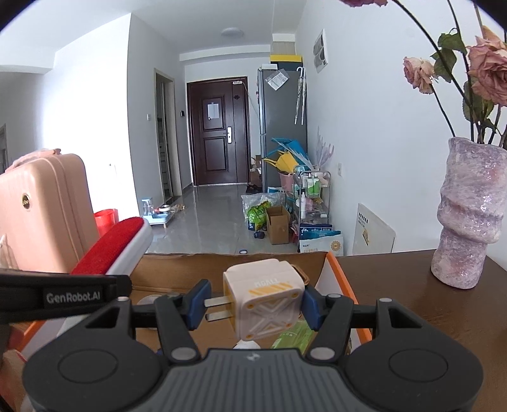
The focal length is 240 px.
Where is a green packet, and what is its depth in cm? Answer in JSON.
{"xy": [290, 337], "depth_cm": 21.3}
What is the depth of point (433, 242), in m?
0.611
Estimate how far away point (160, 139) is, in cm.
315.1
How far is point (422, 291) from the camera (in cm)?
29.5
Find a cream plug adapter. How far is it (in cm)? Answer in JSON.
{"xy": [265, 301], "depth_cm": 11.3}
